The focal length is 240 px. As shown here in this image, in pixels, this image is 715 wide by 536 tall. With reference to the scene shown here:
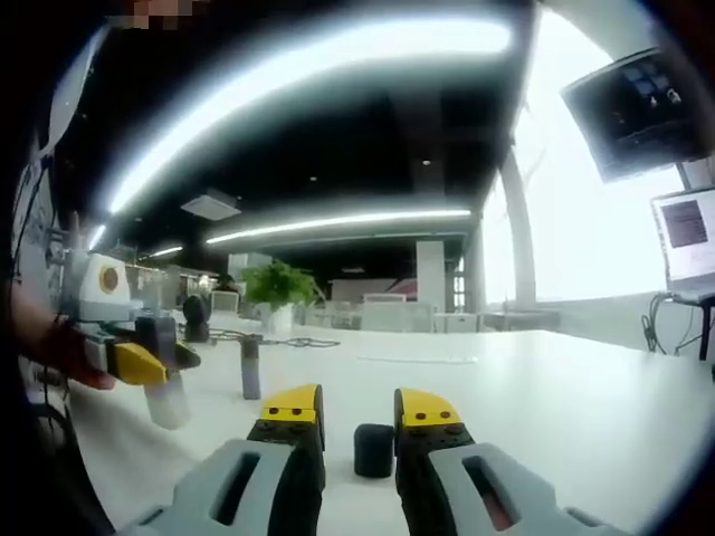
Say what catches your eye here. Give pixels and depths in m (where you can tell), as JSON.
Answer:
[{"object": "desk", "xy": [581, 413]}, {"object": "cap", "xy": [374, 450], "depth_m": 0.133}]

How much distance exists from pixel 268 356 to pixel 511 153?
2.47m

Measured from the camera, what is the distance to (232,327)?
876mm

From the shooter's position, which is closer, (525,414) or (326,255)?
(525,414)

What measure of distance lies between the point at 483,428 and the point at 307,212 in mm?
4032

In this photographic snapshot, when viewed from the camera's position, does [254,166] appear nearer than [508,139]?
No

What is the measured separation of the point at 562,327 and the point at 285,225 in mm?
4201

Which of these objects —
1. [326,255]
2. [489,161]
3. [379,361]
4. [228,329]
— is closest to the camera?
[379,361]

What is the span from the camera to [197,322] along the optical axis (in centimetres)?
51.9

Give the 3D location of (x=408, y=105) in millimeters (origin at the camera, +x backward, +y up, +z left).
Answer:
(-1776, 1577, -371)

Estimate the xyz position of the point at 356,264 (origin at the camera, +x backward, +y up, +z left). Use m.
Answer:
(-5.112, 0.219, 0.250)

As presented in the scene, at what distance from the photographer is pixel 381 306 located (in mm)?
1647

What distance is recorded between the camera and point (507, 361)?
1.433ft

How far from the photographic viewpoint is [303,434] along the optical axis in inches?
2.44

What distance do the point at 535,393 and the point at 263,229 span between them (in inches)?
181.19

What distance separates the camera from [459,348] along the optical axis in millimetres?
620

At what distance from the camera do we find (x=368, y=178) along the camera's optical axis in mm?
2990

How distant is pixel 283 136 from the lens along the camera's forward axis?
2.11m
